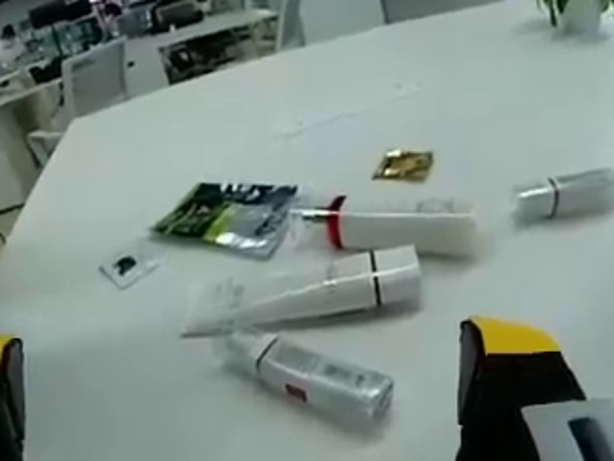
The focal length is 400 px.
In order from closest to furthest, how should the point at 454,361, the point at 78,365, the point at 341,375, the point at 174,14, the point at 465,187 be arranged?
the point at 341,375 → the point at 454,361 → the point at 78,365 → the point at 465,187 → the point at 174,14

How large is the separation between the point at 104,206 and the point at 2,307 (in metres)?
0.21

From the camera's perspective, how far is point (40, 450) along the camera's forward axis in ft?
0.72

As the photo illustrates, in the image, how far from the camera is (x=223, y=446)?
0.23 meters

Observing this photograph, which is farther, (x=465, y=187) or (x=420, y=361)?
(x=465, y=187)

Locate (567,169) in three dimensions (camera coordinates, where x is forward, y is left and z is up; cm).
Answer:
(38.3, -29.9, 5.0)

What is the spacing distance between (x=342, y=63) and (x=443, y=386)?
81.0 centimetres

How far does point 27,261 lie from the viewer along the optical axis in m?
0.42

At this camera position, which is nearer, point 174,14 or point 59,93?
point 59,93

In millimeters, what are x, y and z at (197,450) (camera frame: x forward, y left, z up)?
(227, 62, -147)

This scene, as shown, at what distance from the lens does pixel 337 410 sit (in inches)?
8.93

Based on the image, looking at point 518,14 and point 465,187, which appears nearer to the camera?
point 465,187

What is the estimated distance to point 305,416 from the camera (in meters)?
0.24

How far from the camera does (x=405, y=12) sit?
3.07m

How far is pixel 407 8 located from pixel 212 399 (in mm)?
3556

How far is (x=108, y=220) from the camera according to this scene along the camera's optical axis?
485 mm

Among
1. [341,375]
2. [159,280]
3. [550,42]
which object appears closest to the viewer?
[341,375]

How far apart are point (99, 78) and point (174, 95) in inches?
39.20

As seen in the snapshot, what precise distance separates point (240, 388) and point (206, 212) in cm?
22.7

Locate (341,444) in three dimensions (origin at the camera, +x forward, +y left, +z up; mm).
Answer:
(221, -25, -132)

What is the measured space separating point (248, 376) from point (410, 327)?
0.394 ft

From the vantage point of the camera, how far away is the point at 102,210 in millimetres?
505

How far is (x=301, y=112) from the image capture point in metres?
0.67
